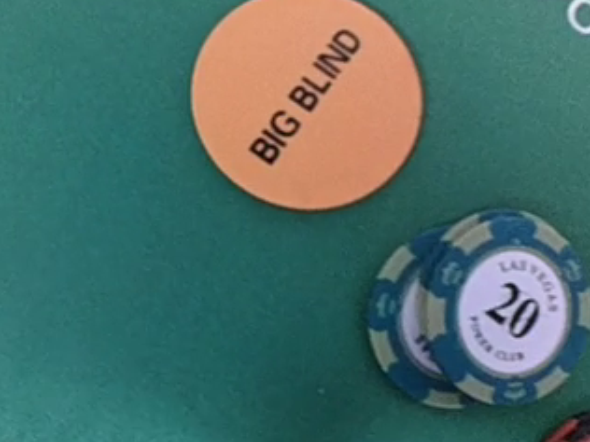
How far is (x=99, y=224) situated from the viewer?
0.422 ft

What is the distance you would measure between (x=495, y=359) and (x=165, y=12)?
103 millimetres

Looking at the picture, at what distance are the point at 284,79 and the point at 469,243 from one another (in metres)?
0.05

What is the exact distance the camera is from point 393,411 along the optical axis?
0.435 feet

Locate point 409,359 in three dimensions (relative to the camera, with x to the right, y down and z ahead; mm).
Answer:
(24, 29, 131)

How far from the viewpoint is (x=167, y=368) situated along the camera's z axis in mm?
128

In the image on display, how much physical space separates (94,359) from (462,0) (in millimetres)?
116

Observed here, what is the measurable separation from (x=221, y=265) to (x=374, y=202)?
0.115 feet

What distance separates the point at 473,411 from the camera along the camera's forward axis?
13.5 cm

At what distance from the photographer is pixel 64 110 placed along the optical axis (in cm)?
12.9

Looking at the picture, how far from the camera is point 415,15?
0.458 ft

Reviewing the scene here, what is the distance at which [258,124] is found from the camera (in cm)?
13.1

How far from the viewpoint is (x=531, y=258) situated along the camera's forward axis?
0.13 metres

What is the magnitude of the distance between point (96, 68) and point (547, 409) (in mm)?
129

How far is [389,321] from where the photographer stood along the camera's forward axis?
13.1 centimetres

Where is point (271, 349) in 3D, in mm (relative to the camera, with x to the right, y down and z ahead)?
(-5, 27, 131)

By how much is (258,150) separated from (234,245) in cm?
2.0

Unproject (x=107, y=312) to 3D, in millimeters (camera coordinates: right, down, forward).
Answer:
(-39, 19, 128)
